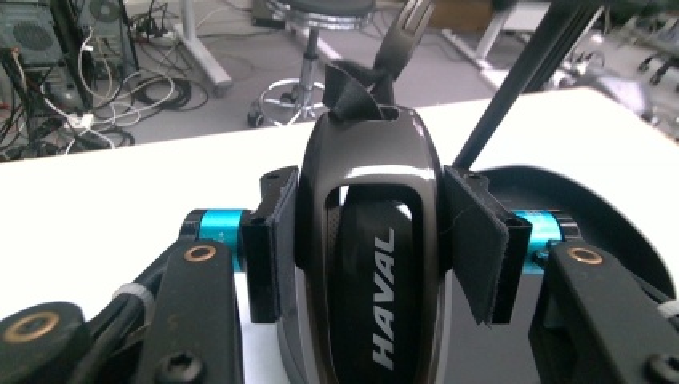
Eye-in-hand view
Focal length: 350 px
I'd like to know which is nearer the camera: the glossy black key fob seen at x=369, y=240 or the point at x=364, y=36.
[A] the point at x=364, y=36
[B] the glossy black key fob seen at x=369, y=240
[B] the glossy black key fob seen at x=369, y=240
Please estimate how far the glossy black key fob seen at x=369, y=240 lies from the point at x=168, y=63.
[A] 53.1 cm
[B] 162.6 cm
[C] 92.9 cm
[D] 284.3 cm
[B] 162.6 cm
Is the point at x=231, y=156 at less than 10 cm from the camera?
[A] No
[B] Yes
[A] No
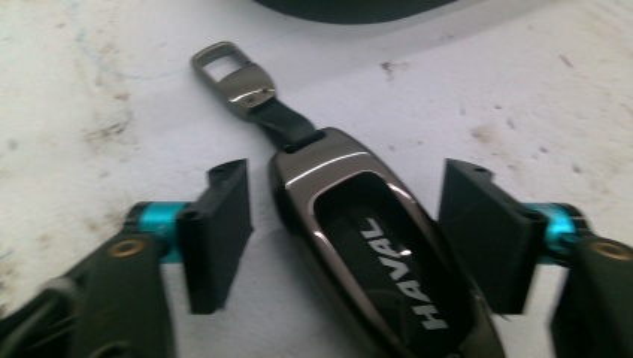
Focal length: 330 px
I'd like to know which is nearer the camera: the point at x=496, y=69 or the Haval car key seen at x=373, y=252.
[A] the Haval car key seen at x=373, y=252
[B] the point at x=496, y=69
[A] the Haval car key seen at x=373, y=252
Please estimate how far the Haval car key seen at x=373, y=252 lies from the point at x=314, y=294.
2.3 cm
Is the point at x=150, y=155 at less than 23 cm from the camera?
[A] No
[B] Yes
[B] Yes
